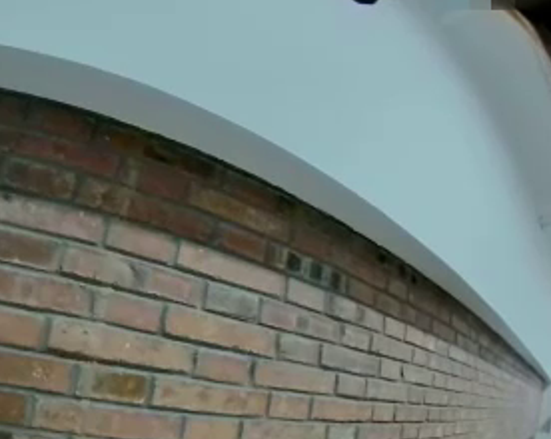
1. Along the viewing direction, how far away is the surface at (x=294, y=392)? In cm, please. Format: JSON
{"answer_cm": 55.8}
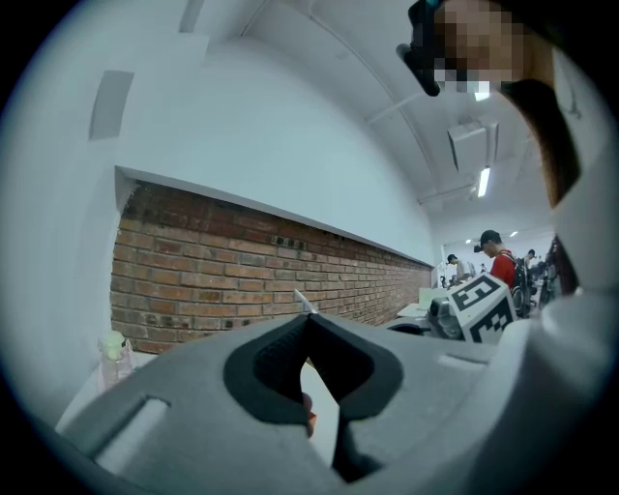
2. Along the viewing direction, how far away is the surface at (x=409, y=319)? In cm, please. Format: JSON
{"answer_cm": 17.3}
